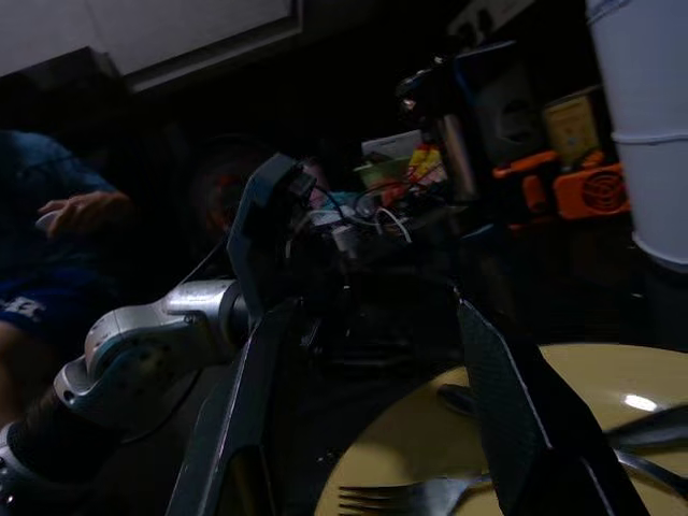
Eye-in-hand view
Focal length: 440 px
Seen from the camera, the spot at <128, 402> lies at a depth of twenty-nine centimetres.
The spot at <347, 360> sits twenty-four centimetres from the camera.
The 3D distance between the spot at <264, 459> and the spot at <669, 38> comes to thirty-five centimetres.
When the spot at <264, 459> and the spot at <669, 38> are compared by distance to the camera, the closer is the spot at <264, 459>.
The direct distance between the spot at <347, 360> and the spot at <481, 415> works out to sixteen centimetres.
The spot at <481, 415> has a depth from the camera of nine centimetres.
